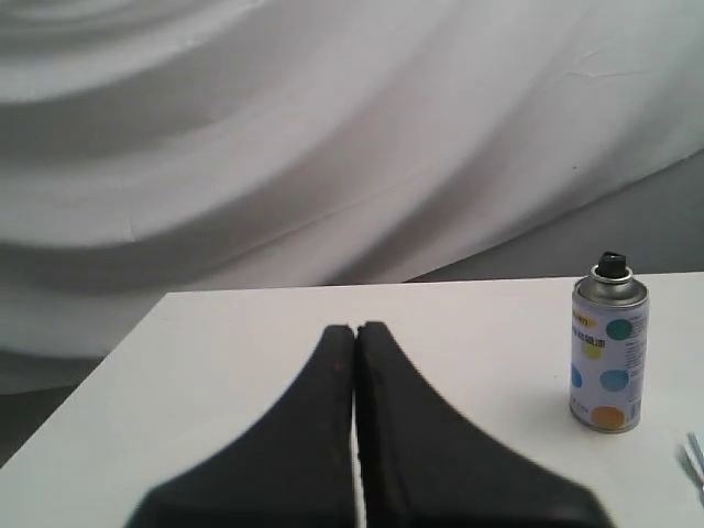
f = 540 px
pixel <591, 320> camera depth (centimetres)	46
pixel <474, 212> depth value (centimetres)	98
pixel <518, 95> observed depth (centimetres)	88
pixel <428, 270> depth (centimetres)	104
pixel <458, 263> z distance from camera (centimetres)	104
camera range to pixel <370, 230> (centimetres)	102
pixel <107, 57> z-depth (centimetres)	94
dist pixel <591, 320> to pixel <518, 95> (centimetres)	53
